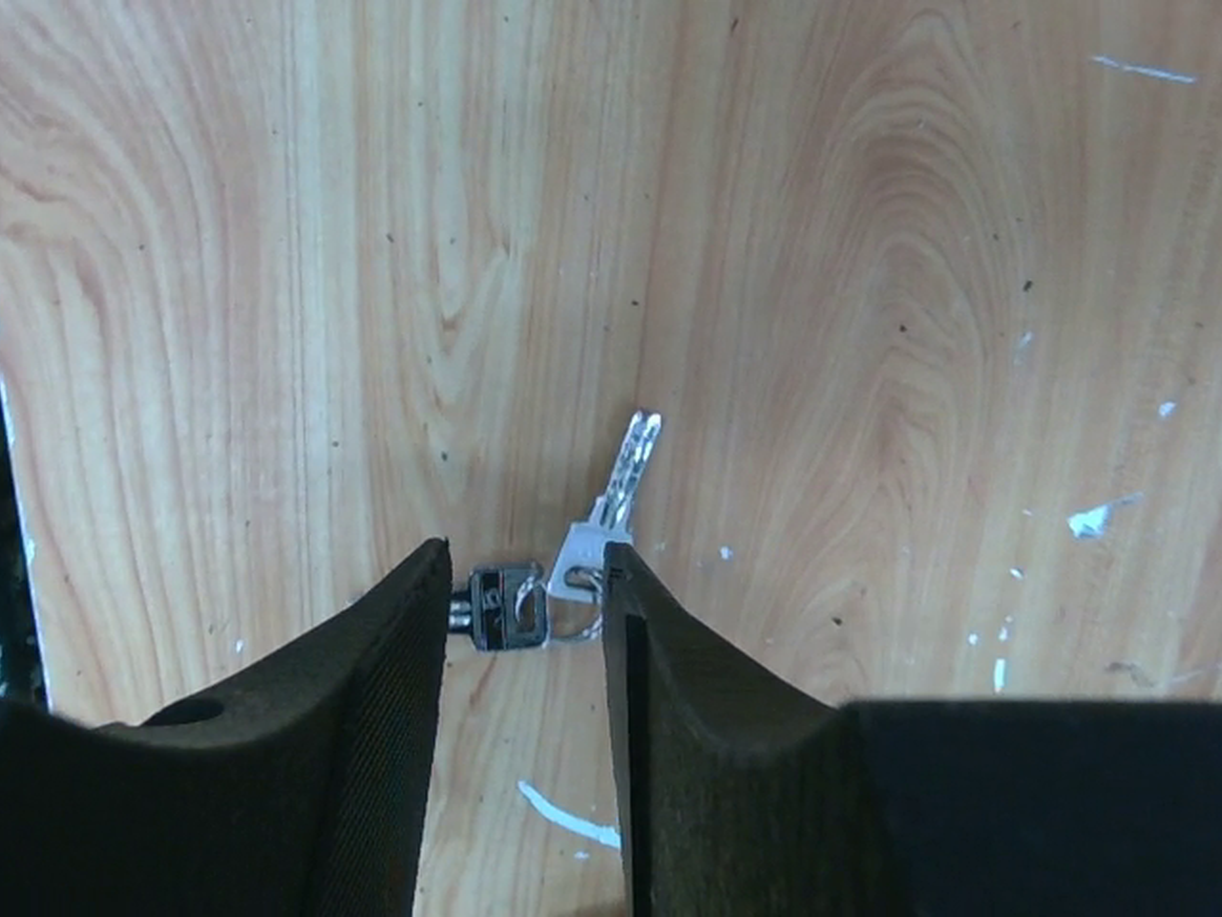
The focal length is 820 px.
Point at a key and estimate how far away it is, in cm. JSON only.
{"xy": [499, 610], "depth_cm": 16.8}
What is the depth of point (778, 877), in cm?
4.3
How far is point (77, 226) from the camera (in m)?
0.140
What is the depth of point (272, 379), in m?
0.152
